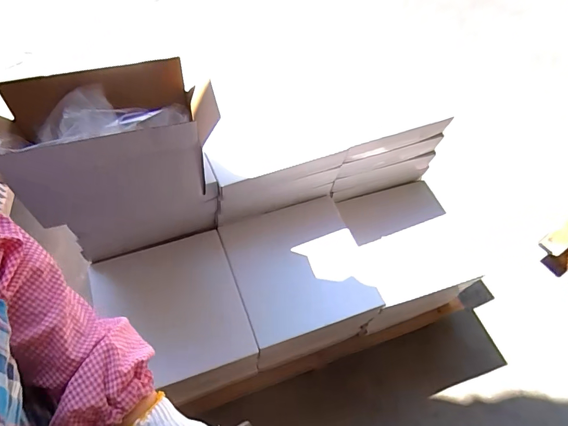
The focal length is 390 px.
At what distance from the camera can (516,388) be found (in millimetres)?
1263

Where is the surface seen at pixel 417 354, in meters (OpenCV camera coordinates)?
(0.470, 0.504, 1.458)

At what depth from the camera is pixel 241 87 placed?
803mm

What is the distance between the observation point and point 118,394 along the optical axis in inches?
12.54

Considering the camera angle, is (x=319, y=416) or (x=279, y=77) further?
(x=319, y=416)

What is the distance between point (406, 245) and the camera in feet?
3.551

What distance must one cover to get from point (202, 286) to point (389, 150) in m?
0.590

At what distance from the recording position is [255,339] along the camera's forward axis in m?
0.849

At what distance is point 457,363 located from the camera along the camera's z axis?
1.402 m

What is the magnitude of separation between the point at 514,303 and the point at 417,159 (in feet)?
2.415

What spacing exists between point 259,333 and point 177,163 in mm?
406

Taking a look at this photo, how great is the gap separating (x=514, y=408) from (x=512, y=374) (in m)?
0.110

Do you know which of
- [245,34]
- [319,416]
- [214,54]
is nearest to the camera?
[245,34]

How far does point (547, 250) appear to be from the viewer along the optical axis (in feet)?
5.120

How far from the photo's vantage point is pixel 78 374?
0.311 m

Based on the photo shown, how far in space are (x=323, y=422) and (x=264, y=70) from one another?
1.010m

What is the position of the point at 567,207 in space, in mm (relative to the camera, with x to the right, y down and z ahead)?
(1103, -22, 1661)

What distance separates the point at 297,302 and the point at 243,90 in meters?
0.482

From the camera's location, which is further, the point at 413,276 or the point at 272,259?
the point at 413,276

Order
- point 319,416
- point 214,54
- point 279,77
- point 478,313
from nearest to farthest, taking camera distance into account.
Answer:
point 214,54, point 279,77, point 319,416, point 478,313

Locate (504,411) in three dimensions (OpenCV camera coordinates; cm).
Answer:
(64.1, 58.0, 122.3)

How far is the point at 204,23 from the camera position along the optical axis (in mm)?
599

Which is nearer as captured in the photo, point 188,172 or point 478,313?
point 188,172
